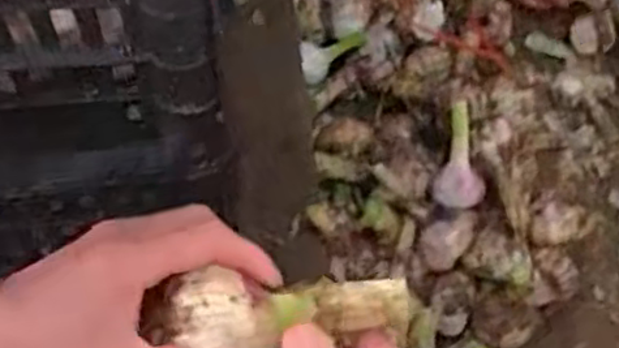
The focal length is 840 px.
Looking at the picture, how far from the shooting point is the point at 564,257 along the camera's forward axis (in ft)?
2.320

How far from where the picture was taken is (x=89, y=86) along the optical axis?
1.282ft

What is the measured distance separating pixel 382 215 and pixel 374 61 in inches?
7.79

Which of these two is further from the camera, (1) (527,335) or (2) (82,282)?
(1) (527,335)

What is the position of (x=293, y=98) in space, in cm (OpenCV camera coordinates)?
(-1.3, -6.6, 74.2)

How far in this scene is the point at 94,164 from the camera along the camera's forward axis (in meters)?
0.447

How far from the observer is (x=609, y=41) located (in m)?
0.910

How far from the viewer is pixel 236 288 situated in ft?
1.177

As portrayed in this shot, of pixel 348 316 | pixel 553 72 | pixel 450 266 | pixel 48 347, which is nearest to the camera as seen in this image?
pixel 48 347

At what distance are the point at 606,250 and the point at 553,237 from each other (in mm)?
89

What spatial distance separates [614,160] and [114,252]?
640 mm

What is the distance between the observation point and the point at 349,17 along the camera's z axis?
78.6 cm

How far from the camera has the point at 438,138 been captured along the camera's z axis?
2.454 ft

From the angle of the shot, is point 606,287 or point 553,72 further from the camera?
point 553,72

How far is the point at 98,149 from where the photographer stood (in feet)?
1.450

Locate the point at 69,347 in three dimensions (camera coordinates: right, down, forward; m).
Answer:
(-0.094, 0.068, 0.337)

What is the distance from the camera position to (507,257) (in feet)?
2.265

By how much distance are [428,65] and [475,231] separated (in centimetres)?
18.6

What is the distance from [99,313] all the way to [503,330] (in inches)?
17.67

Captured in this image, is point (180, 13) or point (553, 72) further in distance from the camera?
point (553, 72)

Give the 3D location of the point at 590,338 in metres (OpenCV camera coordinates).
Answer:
(0.253, 0.148, 0.732)

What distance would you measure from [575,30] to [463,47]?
0.611 ft

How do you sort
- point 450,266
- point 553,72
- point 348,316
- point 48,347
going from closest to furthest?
point 48,347, point 348,316, point 450,266, point 553,72
